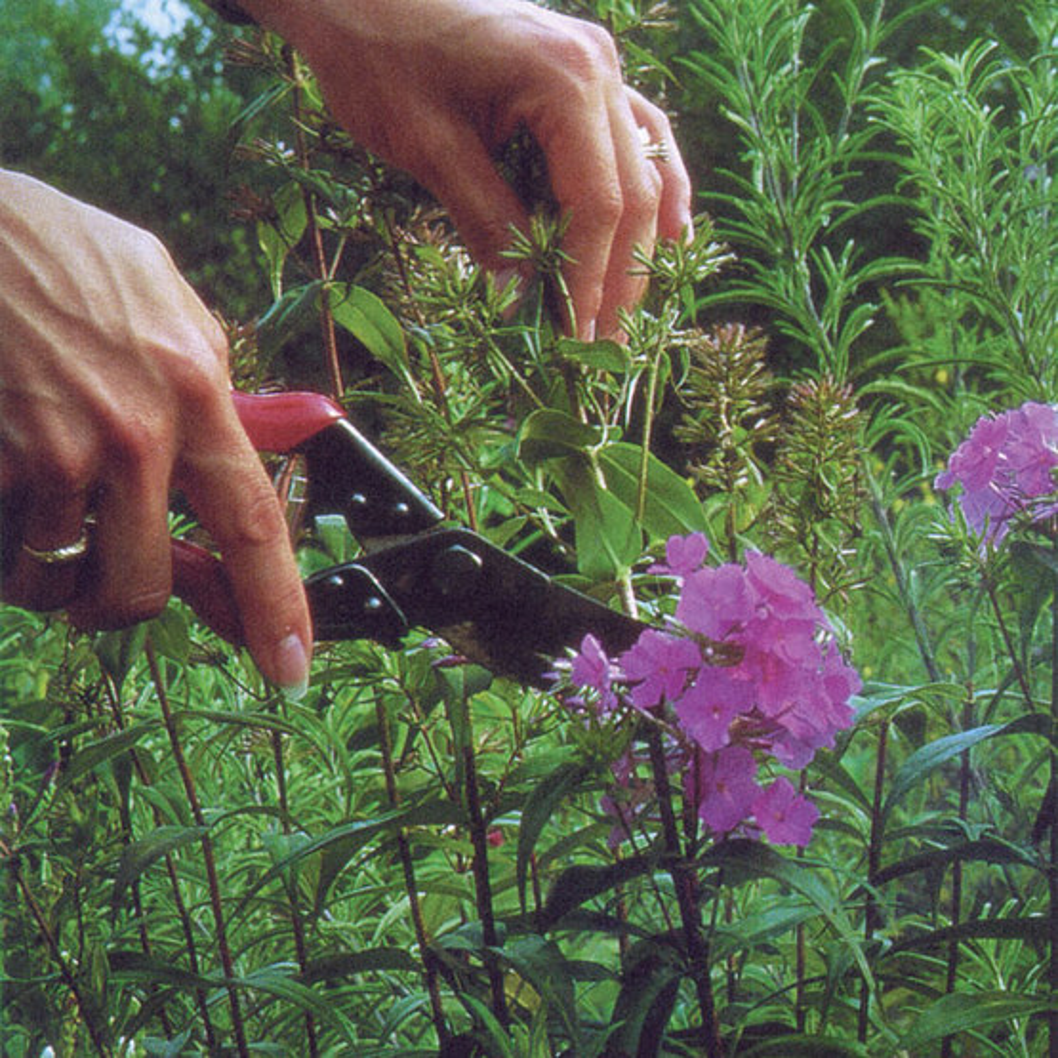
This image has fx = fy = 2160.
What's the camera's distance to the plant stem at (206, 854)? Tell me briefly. Around 66.8 centimeters.
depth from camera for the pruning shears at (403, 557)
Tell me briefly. 61.7 centimeters, roughly.
